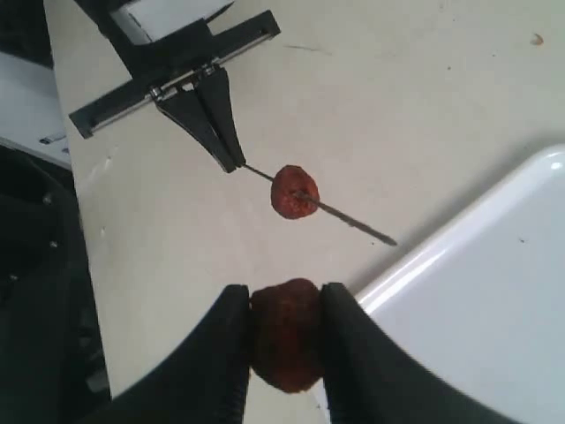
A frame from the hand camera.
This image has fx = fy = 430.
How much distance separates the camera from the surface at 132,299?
453 millimetres
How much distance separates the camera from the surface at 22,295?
507 millimetres
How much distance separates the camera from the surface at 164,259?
453 millimetres
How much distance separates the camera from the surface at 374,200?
369 millimetres
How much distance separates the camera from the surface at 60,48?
732 millimetres
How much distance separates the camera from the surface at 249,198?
431 millimetres
